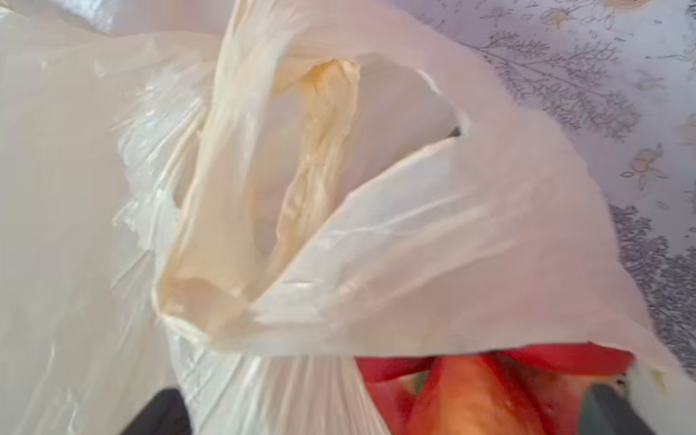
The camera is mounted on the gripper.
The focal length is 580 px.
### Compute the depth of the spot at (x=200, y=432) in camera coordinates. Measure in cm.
Estimated at 19.8 centimetres.

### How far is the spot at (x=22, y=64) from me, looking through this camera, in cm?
Somewhere near 20.7 centimetres.

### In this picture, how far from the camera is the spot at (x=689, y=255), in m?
Roughly 0.307 metres from the viewpoint.

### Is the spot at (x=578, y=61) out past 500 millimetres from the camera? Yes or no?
No.

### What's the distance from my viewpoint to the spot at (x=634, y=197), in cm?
I'd estimate 33.2 centimetres.

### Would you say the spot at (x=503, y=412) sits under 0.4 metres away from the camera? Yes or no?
Yes.

